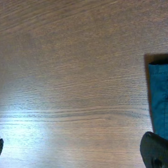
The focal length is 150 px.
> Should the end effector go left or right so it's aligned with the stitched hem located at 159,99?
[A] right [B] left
A
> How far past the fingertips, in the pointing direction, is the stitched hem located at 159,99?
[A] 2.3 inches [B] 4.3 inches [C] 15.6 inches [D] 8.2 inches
B
